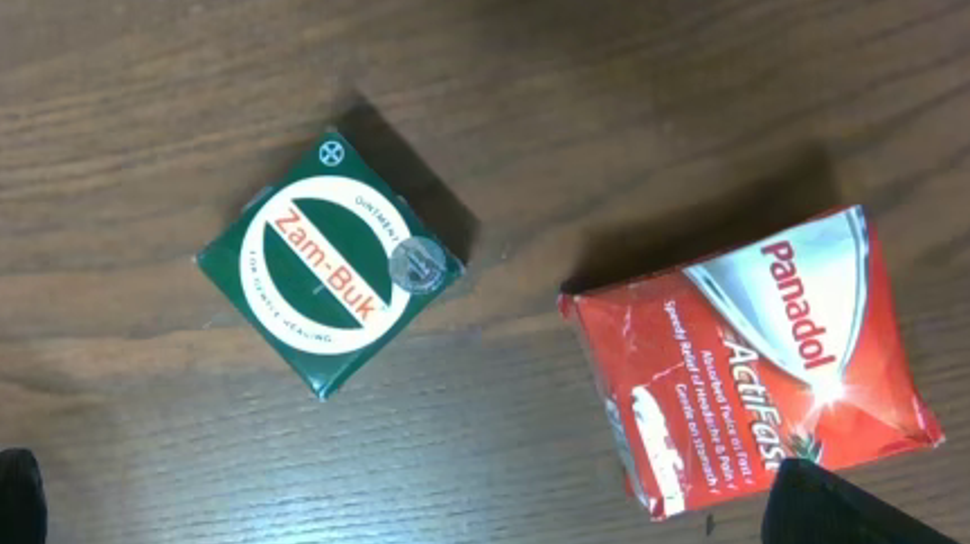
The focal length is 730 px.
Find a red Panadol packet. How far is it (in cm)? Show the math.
Pixel: (741, 342)
Edges: (608, 414), (894, 326)
Apparent size = √((894 - 608)² + (414 - 326)²) = 299 px
Real size ≈ 8.4 cm
Depth = focal length × real size / apparent size = 730 × 8.4 / 299 = 20.5 cm
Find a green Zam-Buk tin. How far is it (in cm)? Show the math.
Pixel: (327, 264)
Edges: (262, 193), (393, 333)
Apparent size = √((393 - 262)² + (333 - 193)²) = 192 px
Real size ≈ 6.1 cm
Depth = focal length × real size / apparent size = 730 × 6.1 / 192 = 23.2 cm
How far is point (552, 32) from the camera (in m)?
0.249
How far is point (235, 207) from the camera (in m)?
0.262
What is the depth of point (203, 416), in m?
0.263
